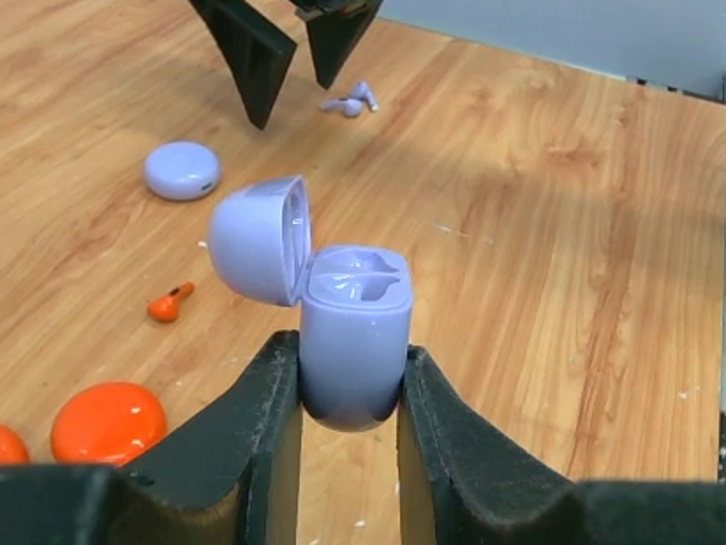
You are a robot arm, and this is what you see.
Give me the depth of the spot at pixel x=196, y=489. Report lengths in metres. 0.070
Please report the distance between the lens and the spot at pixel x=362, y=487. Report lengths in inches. 12.2
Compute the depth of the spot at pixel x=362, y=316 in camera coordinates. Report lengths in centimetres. 11.6
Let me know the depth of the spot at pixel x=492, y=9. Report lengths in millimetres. 738
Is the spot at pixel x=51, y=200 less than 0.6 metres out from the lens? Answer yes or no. Yes
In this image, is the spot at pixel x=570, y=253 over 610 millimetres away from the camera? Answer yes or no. No
